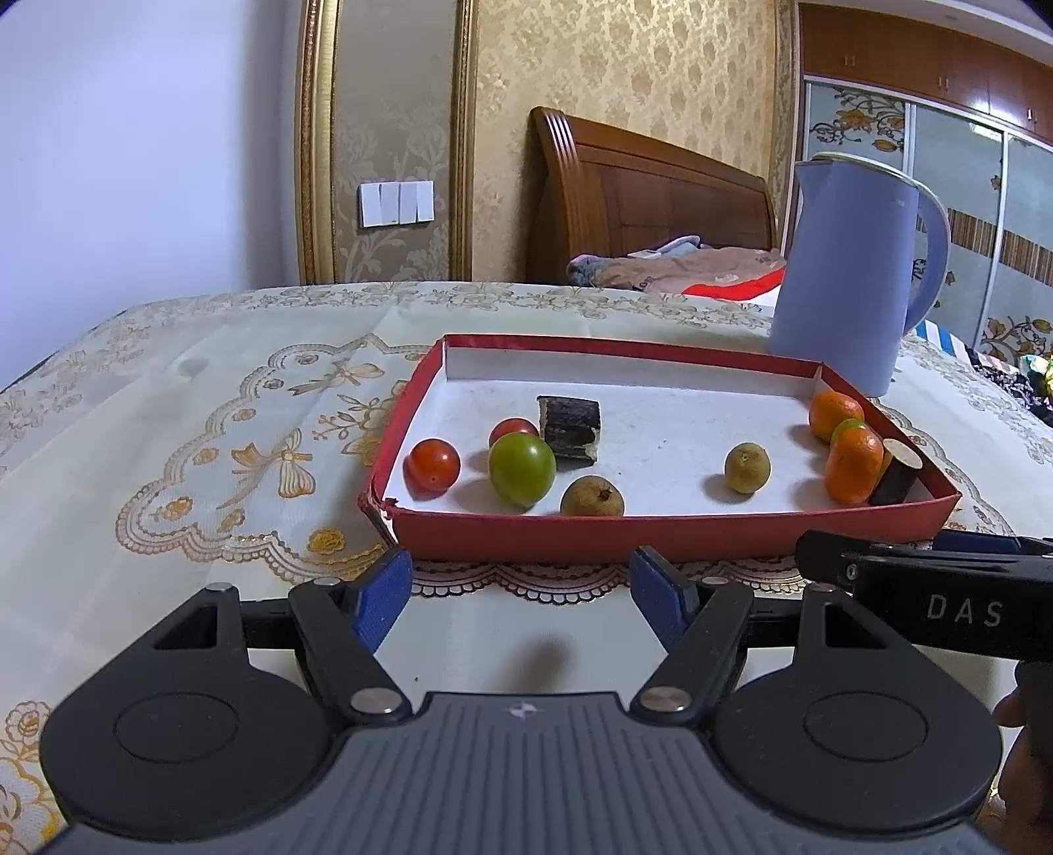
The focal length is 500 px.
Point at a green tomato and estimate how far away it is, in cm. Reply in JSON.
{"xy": [520, 458], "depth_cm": 23.1}
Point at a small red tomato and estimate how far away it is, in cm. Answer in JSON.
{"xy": [433, 464], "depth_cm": 24.0}
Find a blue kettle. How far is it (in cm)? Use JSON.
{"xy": [846, 310], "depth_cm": 38.9}
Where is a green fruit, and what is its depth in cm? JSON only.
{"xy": [747, 467], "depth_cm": 24.8}
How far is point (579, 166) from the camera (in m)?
1.178
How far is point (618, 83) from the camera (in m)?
1.272
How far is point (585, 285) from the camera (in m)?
1.194
